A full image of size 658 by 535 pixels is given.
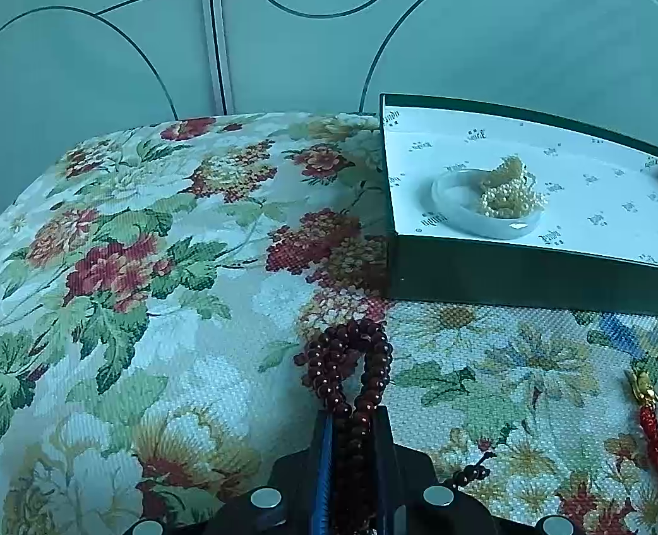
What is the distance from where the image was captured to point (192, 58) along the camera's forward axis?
383 millimetres

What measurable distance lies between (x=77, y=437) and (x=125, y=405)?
0.087ft

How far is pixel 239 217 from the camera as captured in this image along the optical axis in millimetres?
227

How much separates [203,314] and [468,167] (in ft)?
0.695

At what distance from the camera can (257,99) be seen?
0.413 m

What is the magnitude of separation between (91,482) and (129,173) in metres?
0.265

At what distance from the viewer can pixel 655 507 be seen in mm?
85

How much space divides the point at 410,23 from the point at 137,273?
13.51 inches

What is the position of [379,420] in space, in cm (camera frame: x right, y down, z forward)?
(1.4, 4.4, 10.5)

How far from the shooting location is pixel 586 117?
1.158ft

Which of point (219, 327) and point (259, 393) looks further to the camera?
point (219, 327)

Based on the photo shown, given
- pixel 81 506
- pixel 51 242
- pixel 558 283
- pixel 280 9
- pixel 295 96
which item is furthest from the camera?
pixel 295 96

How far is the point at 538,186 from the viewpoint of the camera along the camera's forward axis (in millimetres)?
253

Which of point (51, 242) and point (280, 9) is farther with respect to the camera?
point (280, 9)

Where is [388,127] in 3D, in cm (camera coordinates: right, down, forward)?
(4.9, -12.2, 31.8)

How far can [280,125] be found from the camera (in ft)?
1.138

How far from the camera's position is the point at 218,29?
35.5 cm

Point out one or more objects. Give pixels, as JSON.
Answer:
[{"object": "dark red bead bracelet", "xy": [349, 372]}]
